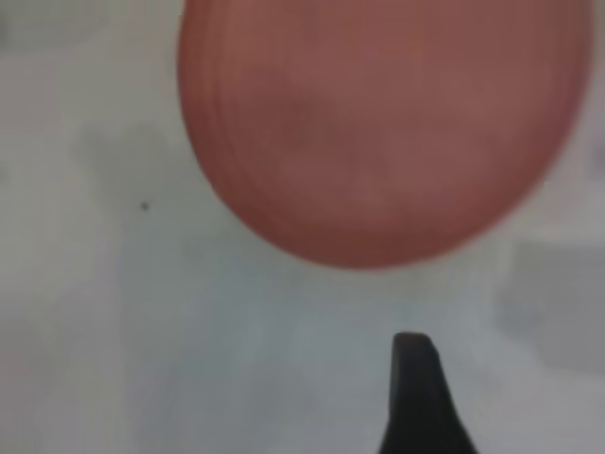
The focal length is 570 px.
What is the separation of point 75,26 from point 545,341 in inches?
12.96

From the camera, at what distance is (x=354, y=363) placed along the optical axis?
0.30 m

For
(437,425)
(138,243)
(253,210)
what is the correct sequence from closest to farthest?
(437,425)
(253,210)
(138,243)

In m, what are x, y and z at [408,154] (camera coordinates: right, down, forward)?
(0.055, -0.038, 0.283)

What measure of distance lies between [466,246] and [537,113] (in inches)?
2.67

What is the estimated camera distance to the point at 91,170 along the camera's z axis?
1.209ft

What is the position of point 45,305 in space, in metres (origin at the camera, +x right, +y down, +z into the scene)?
(-0.169, 0.049, 0.389)

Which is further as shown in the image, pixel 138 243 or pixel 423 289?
pixel 138 243

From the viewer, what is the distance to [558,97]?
256 millimetres

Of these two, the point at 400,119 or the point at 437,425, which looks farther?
the point at 400,119

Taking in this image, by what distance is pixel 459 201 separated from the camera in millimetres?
273

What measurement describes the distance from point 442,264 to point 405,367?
183 mm

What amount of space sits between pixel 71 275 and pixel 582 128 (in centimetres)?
30.9

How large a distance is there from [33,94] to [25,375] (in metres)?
0.19

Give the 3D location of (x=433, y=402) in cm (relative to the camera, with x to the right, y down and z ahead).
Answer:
(2.2, 2.8, 9.5)

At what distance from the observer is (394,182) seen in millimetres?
286

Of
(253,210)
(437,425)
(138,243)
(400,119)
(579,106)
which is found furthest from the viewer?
(138,243)

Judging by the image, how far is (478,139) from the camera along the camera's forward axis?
0.885 ft

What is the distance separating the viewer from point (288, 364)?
31.6cm

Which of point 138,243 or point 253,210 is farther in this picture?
point 138,243

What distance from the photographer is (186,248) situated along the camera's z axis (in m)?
0.34

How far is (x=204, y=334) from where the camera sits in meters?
0.34

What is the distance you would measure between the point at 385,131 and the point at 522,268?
0.302 feet
